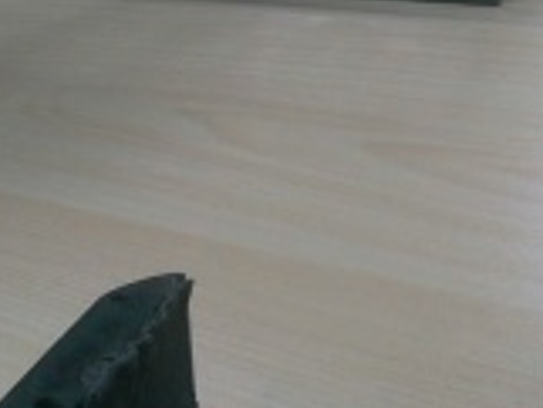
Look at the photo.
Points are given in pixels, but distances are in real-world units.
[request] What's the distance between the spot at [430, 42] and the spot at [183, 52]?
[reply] 11.3 centimetres
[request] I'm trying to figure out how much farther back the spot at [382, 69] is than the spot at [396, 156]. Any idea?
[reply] 5.8 centimetres
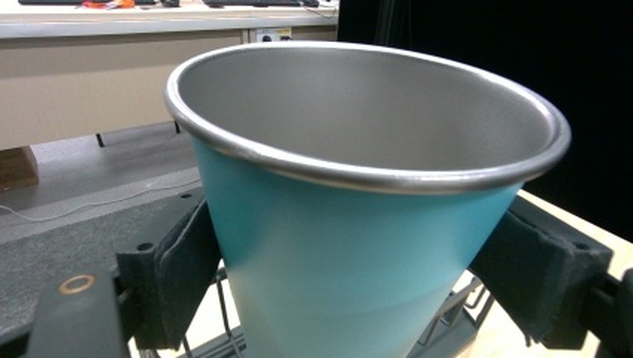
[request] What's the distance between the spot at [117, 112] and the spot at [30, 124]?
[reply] 27.3 centimetres
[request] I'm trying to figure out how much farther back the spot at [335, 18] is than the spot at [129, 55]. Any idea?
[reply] 30.4 centimetres
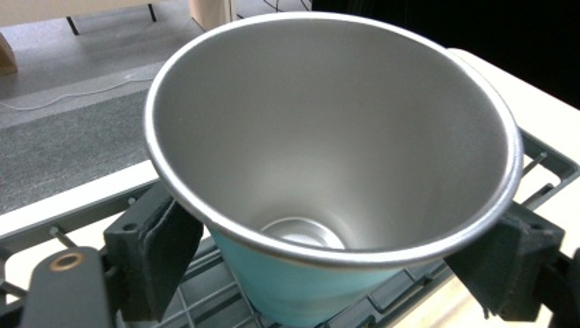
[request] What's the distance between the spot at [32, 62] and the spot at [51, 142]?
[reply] 65.2 centimetres
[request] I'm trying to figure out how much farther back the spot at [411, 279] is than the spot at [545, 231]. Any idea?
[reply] 12.7 centimetres
